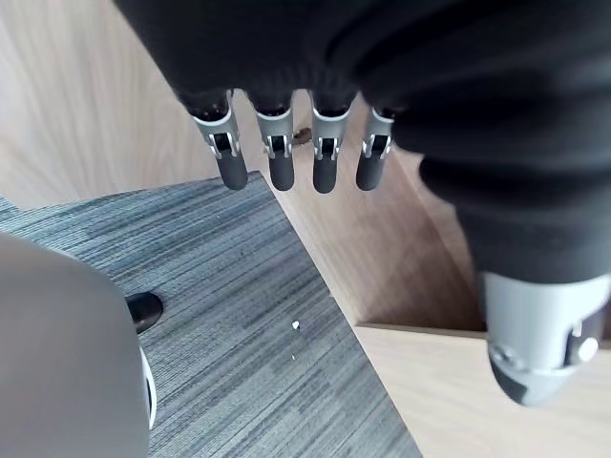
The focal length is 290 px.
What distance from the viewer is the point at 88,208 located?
52.6 cm

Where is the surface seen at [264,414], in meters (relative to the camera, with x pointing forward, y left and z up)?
(0.579, 0.097, -0.354)

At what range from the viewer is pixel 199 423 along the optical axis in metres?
0.527

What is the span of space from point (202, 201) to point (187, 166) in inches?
5.30

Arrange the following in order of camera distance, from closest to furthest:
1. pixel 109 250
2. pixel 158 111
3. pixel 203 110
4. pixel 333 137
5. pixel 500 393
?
pixel 203 110, pixel 333 137, pixel 158 111, pixel 500 393, pixel 109 250

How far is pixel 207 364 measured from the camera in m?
0.554

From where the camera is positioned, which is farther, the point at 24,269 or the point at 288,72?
the point at 24,269

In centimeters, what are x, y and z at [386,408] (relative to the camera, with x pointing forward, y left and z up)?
(70.2, -17.5, -41.5)

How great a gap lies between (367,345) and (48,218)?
66.9cm

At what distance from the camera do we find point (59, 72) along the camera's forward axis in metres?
0.234

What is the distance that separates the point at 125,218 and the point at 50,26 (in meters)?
0.408

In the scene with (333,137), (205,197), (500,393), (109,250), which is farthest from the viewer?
(205,197)

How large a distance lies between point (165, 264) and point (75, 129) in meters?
0.304

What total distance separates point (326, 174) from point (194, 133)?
31.1cm

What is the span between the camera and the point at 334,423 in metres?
0.639

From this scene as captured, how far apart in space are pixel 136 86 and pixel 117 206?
0.345m

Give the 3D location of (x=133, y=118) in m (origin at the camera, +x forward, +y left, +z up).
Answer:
(0.325, 0.202, 0.132)

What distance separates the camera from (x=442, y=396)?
0.525 m

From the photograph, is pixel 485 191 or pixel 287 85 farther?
pixel 287 85

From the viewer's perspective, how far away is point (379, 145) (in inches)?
4.85

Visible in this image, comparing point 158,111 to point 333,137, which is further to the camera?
point 158,111

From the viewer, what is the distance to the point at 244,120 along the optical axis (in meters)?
0.414

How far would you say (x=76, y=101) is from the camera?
0.890ft
